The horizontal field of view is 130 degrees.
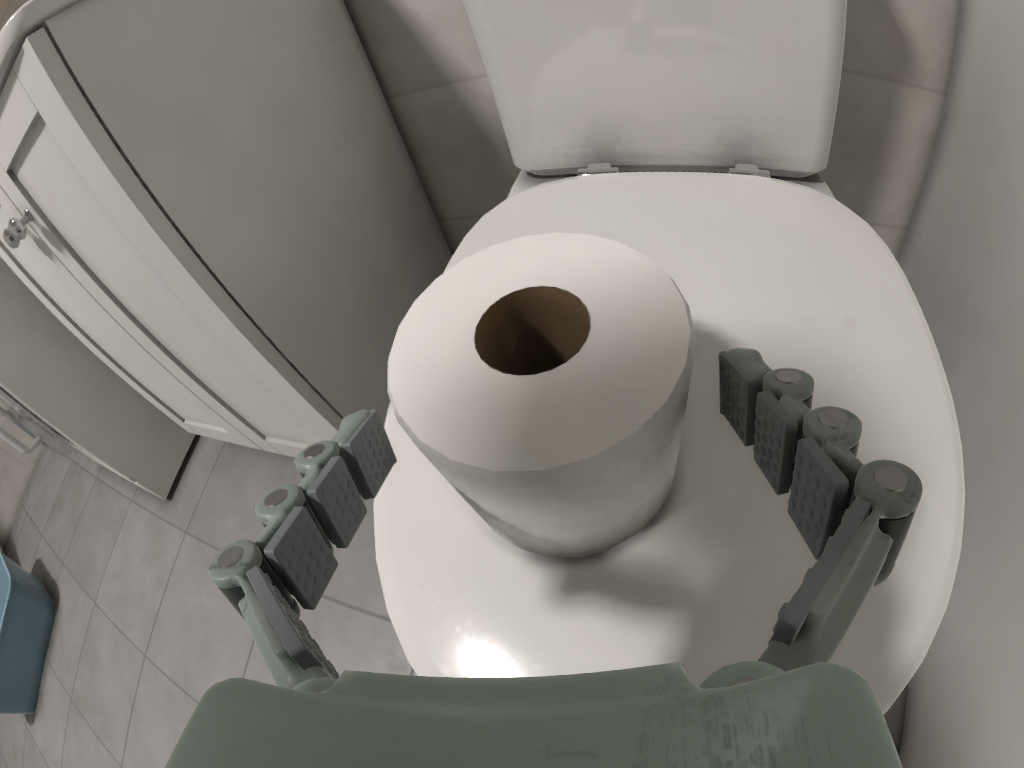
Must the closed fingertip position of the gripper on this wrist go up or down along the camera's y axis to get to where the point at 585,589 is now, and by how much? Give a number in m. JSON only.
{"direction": "down", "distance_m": 0.083}

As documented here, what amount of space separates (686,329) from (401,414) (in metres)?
0.094

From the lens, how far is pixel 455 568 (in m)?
0.207

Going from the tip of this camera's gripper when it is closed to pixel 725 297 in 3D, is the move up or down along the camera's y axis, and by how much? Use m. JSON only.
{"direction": "up", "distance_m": 0.063}

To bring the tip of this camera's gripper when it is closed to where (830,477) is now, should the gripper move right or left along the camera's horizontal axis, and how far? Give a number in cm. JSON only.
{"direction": "right", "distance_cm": 5.0}

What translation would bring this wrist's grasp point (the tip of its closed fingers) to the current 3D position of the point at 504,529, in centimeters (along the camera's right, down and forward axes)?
(-1.5, 5.0, 2.6)

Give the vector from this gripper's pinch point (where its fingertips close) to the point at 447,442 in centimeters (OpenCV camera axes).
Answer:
(-3.1, 0.8, -1.8)

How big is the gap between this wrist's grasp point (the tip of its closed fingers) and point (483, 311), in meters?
0.042

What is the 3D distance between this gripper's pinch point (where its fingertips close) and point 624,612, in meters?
0.102

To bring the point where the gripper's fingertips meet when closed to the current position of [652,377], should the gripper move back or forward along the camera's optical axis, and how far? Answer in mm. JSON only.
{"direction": "back", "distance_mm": 22}

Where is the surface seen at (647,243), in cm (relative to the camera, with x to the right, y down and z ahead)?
(9.7, -10.1, 30.4)

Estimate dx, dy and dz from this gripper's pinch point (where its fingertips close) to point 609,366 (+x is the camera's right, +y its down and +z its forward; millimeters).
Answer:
(17, -14, -16)

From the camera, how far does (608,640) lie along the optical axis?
0.559 ft

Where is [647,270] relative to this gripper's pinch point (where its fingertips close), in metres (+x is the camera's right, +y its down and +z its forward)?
(0.036, -0.049, 0.003)

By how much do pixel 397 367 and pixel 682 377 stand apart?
9.4 cm

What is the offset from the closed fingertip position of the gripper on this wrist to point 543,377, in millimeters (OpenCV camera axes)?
(-2, -11, -13)

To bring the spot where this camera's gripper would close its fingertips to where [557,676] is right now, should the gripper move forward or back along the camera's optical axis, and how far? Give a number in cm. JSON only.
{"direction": "back", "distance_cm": 10.5}

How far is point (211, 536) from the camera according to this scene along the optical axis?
801 millimetres

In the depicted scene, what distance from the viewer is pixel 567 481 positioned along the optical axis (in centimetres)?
12.3

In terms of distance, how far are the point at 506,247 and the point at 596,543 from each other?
0.420 ft
